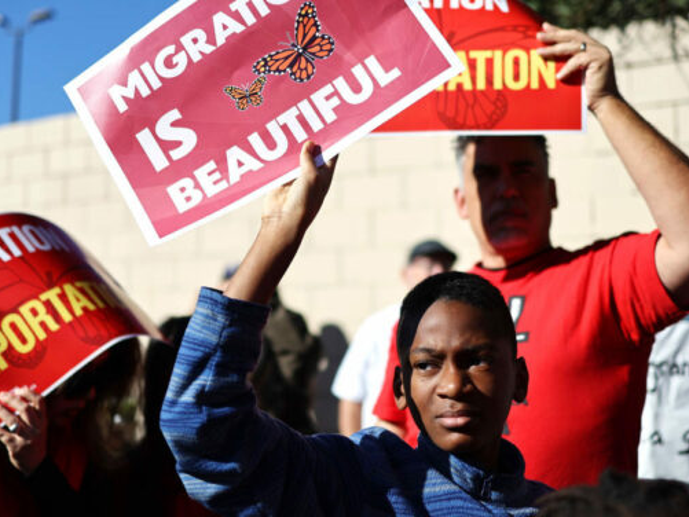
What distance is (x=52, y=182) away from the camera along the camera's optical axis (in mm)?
6911

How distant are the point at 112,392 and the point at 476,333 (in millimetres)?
1328

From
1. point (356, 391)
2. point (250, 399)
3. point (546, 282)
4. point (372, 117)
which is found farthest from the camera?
point (356, 391)

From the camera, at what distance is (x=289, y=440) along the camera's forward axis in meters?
1.30

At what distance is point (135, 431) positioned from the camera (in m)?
2.40

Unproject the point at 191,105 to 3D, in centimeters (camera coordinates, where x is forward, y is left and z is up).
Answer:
(162, 29, 30)

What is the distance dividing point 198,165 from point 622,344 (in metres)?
0.97

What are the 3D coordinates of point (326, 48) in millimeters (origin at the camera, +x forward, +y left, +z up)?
(1647, 35, 410)

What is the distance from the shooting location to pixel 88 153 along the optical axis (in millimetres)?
6714

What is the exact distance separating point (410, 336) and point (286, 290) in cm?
431

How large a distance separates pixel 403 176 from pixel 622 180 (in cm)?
138

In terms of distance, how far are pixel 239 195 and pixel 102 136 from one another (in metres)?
0.30

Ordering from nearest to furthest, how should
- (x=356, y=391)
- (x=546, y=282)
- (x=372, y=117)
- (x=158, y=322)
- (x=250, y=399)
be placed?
(x=250, y=399)
(x=372, y=117)
(x=546, y=282)
(x=356, y=391)
(x=158, y=322)

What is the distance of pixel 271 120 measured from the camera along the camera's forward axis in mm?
1594

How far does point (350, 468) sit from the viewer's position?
137 centimetres

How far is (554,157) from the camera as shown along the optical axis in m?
4.71

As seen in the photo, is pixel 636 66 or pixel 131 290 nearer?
pixel 636 66

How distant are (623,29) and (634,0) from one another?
1.07 feet

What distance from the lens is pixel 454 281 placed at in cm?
156

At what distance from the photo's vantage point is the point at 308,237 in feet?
18.6

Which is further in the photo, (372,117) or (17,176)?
(17,176)

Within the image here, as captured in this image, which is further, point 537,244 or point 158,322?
point 158,322

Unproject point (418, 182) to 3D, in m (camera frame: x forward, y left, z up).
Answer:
(5.28, -0.46, 0.48)
